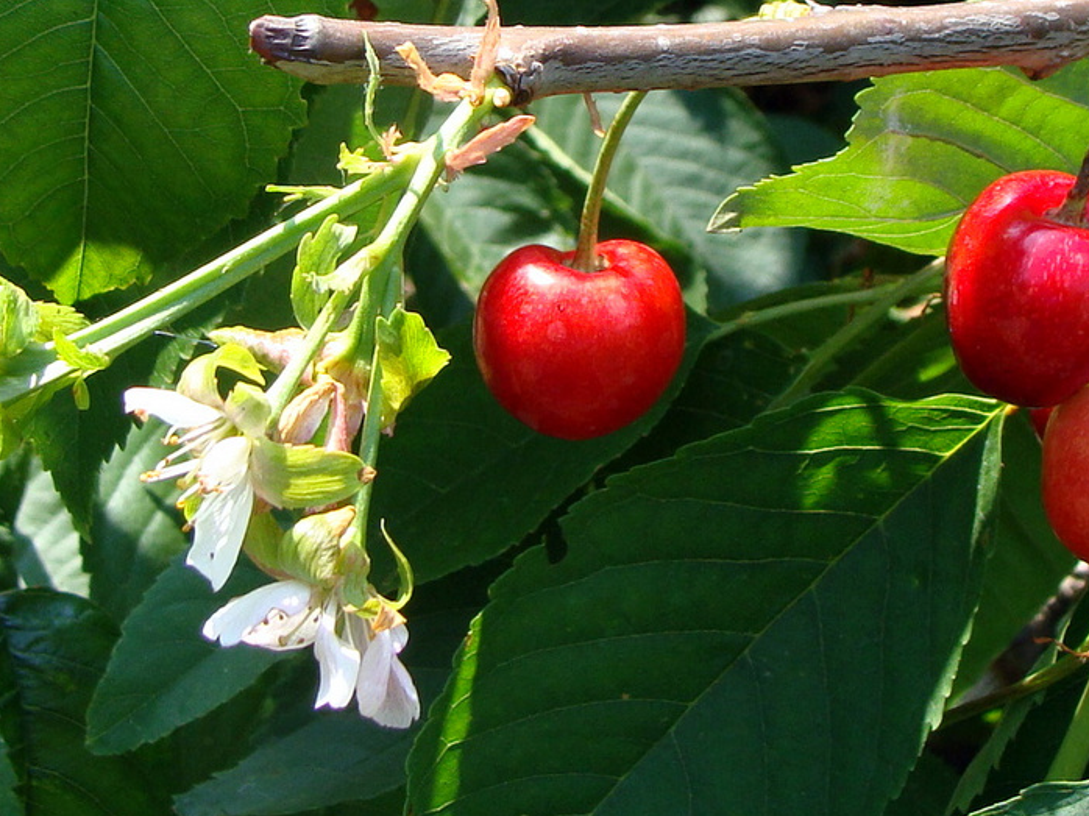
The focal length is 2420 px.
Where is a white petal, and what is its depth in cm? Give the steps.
Location: (220, 529)
Edges: (209, 578), (222, 442)
Apparent size = √((222 − 209)² + (578 − 442)²) = 137 px
True size ≈ 1.1 cm
Depth = focal length × true size / apparent size = 2420 × 1.1 / 137 = 19.4 cm
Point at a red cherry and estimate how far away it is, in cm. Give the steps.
Location: (1038, 289)
Edges: (1033, 406), (1042, 172)
Apparent size = √((1042 − 1033)² + (406 − 172)²) = 234 px
True size ≈ 2.3 cm
Depth = focal length × true size / apparent size = 2420 × 2.3 / 234 = 23.8 cm
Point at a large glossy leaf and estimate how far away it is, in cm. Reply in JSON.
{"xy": [674, 738], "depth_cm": 25.6}
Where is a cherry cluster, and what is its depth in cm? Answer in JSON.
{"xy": [1088, 372], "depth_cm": 24.3}
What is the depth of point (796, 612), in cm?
26.2
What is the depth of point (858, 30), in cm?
23.2
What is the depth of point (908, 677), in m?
0.259
